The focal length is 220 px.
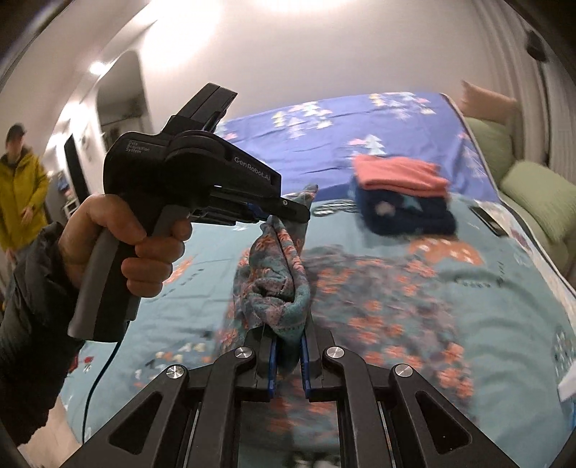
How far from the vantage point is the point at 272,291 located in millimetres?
110

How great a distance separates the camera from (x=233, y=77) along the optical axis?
114.0cm

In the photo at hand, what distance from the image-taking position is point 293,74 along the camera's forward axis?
1060mm

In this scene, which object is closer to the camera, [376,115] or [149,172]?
[149,172]

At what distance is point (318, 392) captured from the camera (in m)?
0.067

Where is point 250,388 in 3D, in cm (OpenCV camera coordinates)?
(-1.3, 4.7, 6.5)

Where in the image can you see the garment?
(378, 298)

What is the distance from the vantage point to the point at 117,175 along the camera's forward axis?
0.297ft

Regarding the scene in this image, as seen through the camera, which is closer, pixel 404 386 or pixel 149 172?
pixel 404 386

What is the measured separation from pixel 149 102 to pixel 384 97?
74.65 inches

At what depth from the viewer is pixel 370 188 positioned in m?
0.367

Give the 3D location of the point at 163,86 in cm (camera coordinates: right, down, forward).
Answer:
(-106.4, -139.4, 124.8)

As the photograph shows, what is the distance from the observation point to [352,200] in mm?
557

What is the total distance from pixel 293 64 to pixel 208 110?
1.410 m

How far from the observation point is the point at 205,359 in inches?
8.88

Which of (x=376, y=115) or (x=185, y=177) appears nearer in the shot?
(x=185, y=177)

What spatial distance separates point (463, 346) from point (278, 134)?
1.253 metres

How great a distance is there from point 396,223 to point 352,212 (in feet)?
0.433
